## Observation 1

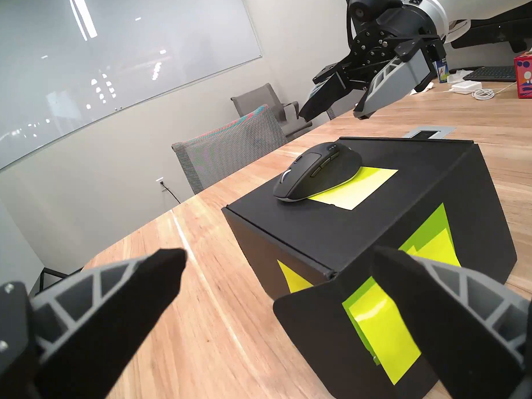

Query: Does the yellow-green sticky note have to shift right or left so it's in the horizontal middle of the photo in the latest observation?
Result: left
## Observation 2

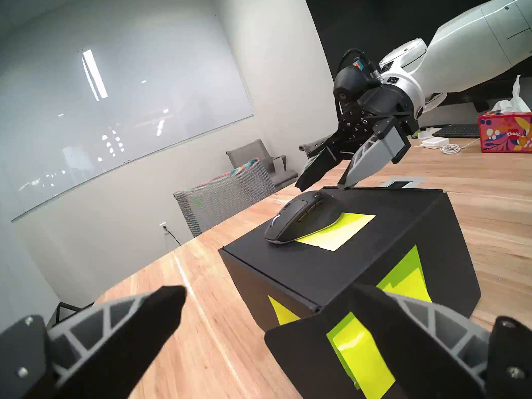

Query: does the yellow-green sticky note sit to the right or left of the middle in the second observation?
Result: right
